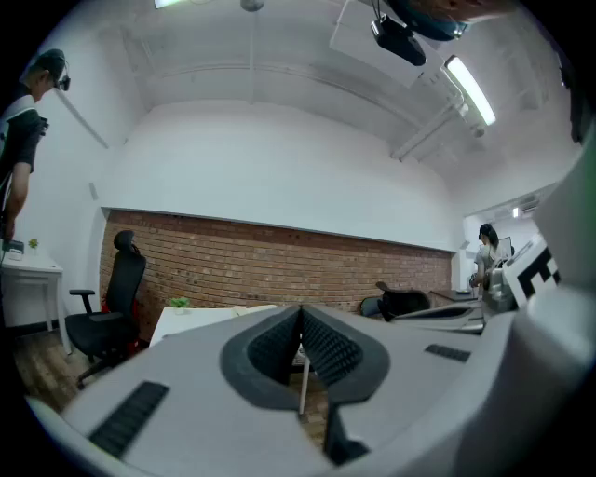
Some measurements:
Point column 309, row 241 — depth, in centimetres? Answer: 135.3
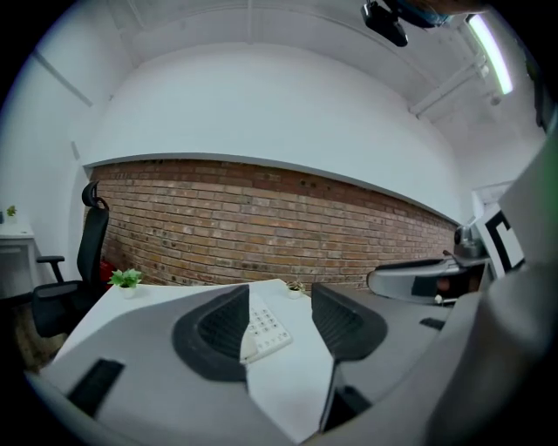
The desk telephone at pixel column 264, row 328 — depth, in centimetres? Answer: 28.0
